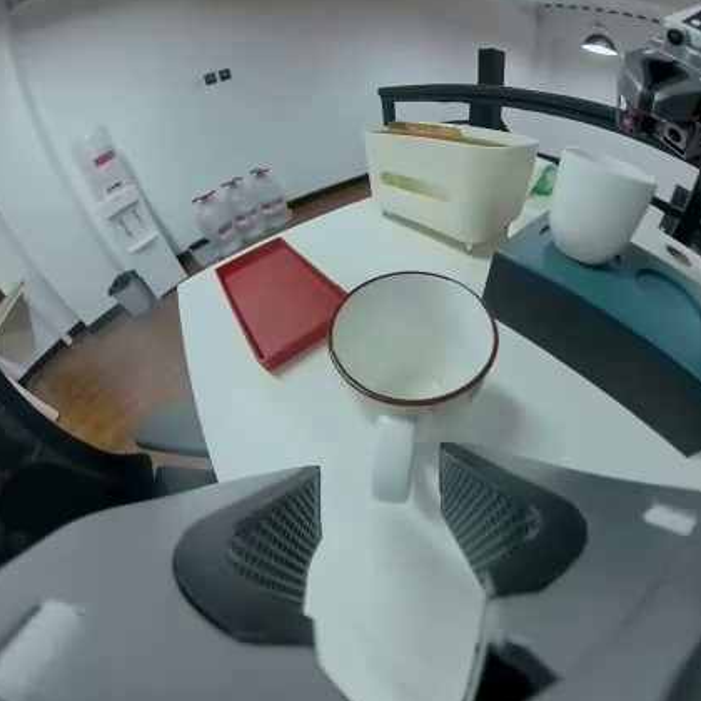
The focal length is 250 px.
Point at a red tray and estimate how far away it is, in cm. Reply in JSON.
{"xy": [277, 299], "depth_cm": 27.3}
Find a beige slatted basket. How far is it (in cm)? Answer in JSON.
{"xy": [448, 184], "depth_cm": 25.1}
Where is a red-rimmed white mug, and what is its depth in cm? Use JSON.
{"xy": [414, 346], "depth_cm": 15.8}
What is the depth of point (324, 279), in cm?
27.9
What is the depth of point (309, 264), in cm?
29.9
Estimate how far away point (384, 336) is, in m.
0.151
